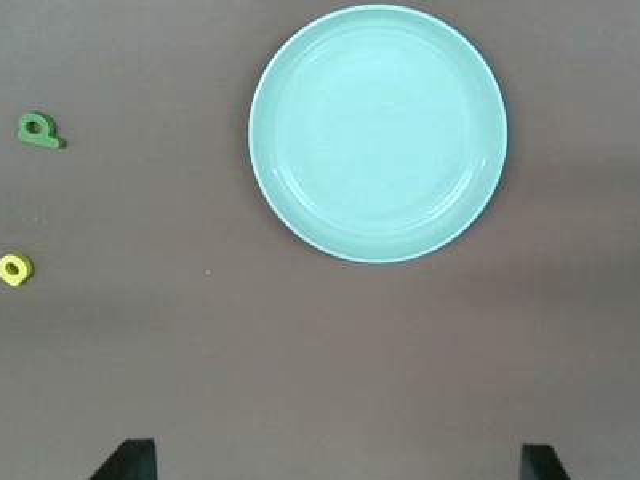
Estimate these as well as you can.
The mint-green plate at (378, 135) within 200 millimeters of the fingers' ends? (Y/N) N
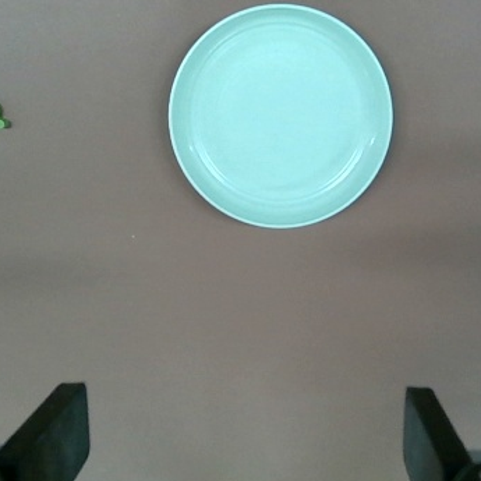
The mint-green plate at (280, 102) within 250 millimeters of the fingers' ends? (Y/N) N
